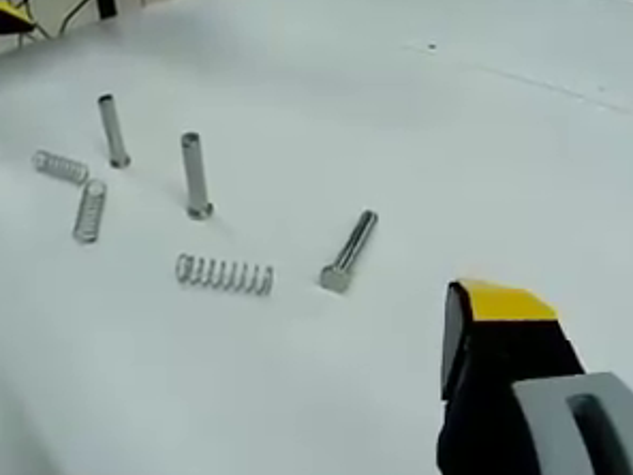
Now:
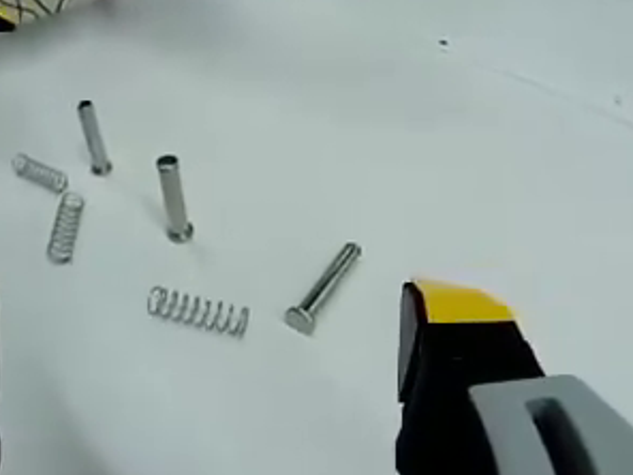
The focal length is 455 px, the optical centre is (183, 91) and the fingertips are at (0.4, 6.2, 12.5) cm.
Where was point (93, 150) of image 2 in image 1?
[112, 145]
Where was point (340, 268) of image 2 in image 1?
[361, 234]
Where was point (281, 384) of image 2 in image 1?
[310, 335]
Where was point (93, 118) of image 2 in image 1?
[113, 112]
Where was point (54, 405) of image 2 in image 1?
[85, 369]
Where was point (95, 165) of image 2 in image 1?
[113, 159]
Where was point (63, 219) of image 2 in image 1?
[87, 205]
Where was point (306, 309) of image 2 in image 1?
[341, 267]
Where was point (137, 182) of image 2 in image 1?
[155, 173]
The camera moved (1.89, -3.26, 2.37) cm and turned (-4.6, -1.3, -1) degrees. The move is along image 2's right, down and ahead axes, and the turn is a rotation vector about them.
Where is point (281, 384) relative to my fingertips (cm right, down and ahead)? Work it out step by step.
In image 1: (310, 335)
Lens distortion: too large to triangulate
Estimated depth ≈ 17.5 cm
Right of the camera ≈ 4.5 cm
Down from the camera ≈ 13.6 cm
From the fingertips = (right, down, depth) - fingertips = (4.5, 13.6, 17.5) - (0.4, 6.2, 12.5) = (4.1, 7.4, 5.0) cm
Between the fingers? no
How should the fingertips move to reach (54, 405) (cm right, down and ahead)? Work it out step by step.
In image 1: (85, 369)
Lens distortion: too large to triangulate
Estimated depth ≈ 17.4 cm
Right of the camera ≈ -6.2 cm
Down from the camera ≈ 15.2 cm
From the fingertips = (right, down, depth) - fingertips = (-6.2, 15.2, 17.4) - (0.4, 6.2, 12.5) = (-6.6, 9.0, 4.9) cm
Between the fingers? no
